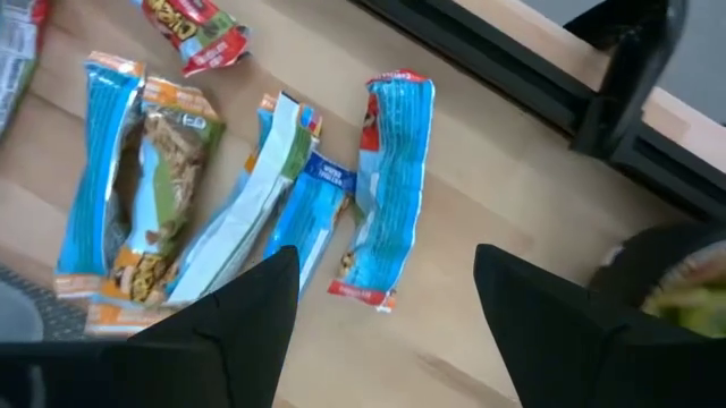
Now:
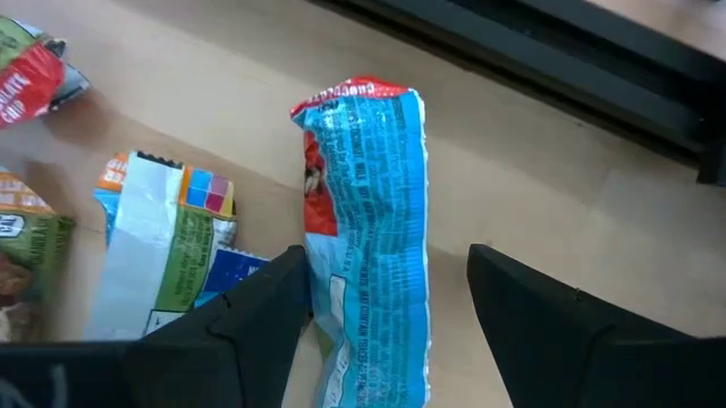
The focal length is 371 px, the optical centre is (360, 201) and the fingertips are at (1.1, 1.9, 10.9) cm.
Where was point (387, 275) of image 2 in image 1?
[402, 171]
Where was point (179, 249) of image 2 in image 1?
[295, 147]
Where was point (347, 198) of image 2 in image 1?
[388, 130]
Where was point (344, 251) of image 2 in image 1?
[381, 158]
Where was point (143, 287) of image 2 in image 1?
[277, 162]
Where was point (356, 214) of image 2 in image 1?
[391, 139]
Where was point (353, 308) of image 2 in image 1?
[381, 187]
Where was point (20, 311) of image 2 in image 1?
[199, 169]
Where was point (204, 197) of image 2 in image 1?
[308, 122]
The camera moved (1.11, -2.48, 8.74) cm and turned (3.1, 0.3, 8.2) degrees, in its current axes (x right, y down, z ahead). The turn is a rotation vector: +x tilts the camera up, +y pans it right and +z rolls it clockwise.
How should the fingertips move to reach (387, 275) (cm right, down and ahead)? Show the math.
In image 1: (402, 171)
Lens distortion: small
Without the rotation = (402, 171) rotated by (-3.1, -0.3, -8.2) degrees = (397, 186)
Disparity in y = 186 - 275 = -89 px
Pixels from centre = 186 - 201 = -15 px
Depth = (focal length · move down - pixels from centre · move ahead) / disparity = (371 · (-2.48) - (-15) · 8.74) / (-89) = (-920.08 - (-131.1)) / (-89) = -788.98 / (-89) = 8.9 cm
Right of the camera = (x - centre x) · depth / focal length = (387 - 360) · 8.9 / 371 = 0.6 cm
Down from the camera = (y - centre y) · depth / focal length = (275 - 201) · 8.9 / 371 = 1.8 cm
Offset = (right, down, depth) - fingertips = (0.6, 1.8, 8.9) - (1.1, 1.9, 10.9) = (-0.5, -0.1, -2.0) cm
Would closing now pinch that exact spot? yes
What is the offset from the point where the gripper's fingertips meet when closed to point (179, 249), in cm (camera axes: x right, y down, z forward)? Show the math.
In image 1: (295, 147)
Lens distortion: small
Without the rotation = (295, 147) rotated by (-3.1, -0.3, -8.2) degrees = (288, 177)
Disparity in x = 288 - 179 = 109 px
Pixels from centre = 288 - 360 = -72 px
Depth = (focal length · move right - pixels from centre · move ahead) / disparity = (371 · 1.11 - (-72) · 8.74) / 109 = (411.81 - (-629.28)) / 109 = 1041.09 / 109 = 9.6 cm
Right of the camera = (x - centre x) · depth / focal length = (179 - 360) · 9.6 / 371 = -4.7 cm
Down from the camera = (y - centre y) · depth / focal length = (249 - 201) · 9.6 / 371 = 1.2 cm
Offset = (right, down, depth) - fingertips = (-4.7, 1.2, 9.6) - (1.1, 1.9, 10.9) = (-5.8, -0.7, -1.3) cm
Would closing now pinch that exact spot? no
